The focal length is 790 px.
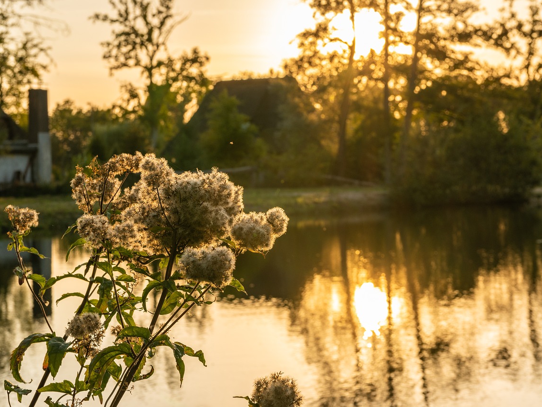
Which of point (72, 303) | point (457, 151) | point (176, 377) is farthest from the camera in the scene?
point (457, 151)

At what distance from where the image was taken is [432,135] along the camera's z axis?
42.7 metres

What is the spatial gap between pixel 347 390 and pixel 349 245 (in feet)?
49.1

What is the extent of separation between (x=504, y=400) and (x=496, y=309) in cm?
564

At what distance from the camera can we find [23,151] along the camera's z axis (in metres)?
45.8

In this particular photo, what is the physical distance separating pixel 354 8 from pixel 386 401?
38657 mm

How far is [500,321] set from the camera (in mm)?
14728

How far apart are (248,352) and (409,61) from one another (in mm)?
39715

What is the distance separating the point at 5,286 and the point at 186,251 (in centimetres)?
1711

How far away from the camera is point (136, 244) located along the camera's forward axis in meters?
3.43

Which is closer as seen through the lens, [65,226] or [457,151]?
[65,226]

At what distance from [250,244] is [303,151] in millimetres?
45257

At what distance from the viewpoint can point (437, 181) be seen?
140 ft

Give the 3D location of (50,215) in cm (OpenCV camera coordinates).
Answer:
(-829, 45, 2979)

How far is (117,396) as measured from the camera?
3.44 meters

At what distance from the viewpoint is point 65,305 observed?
16757 mm

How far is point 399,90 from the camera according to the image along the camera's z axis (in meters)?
53.0

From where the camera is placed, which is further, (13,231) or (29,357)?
(29,357)

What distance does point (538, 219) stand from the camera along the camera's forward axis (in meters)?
35.6

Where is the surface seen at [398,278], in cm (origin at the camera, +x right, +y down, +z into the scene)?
(316, 185, 1954)

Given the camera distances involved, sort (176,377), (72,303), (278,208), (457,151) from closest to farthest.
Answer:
(278,208) → (176,377) → (72,303) → (457,151)

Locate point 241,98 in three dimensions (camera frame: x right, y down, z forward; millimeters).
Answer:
(-2384, -8600, 64879)
